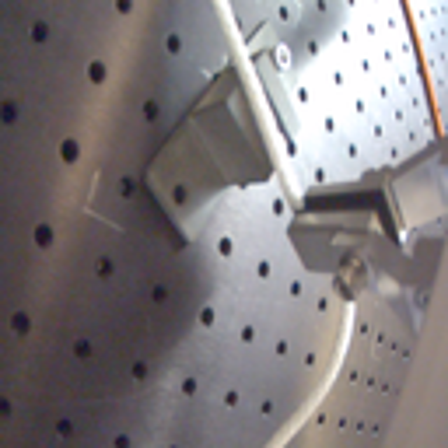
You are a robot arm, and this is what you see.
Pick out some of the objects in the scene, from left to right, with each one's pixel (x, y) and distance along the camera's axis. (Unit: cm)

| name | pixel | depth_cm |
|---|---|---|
| metal bracket | [215, 148] | 14.9 |
| white cable | [271, 134] | 13.1 |

